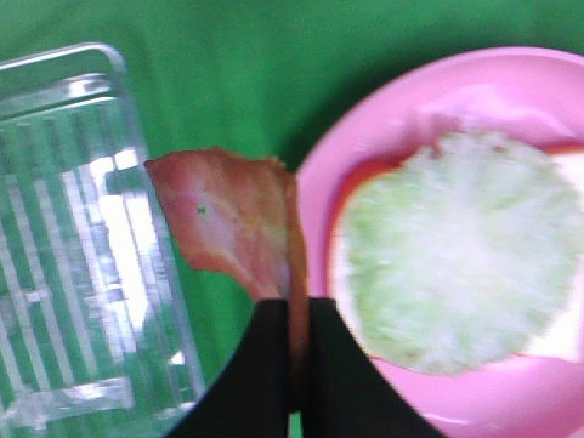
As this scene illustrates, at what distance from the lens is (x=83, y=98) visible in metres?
0.259

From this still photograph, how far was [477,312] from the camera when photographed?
0.931 feet

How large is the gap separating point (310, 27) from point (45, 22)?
113 millimetres

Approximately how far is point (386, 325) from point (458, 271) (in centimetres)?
4.1

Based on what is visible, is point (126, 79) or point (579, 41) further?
point (579, 41)

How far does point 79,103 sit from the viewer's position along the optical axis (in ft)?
0.852

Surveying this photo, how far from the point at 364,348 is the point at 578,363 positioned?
0.123 meters

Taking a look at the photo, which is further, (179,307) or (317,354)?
(179,307)

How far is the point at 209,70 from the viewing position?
0.867 feet

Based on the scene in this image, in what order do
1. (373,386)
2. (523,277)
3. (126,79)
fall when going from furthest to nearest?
(523,277)
(126,79)
(373,386)

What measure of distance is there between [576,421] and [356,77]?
0.205 m

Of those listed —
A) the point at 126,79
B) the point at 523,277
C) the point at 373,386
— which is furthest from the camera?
the point at 523,277

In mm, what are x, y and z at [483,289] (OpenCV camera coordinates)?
(89, 32, 281)

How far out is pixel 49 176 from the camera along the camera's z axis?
0.869 feet

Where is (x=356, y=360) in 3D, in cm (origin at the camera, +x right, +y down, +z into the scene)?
(1.0, 2.2, 9.3)

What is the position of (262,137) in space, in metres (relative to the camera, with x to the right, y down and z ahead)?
(-0.013, -0.038, 0.274)

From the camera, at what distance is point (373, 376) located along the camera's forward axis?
8.8cm

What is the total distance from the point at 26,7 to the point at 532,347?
279 mm

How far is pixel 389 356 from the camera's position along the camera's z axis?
0.285m

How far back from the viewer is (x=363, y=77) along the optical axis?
27.5 cm

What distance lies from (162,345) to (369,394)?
220mm

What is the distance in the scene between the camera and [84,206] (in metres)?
0.270
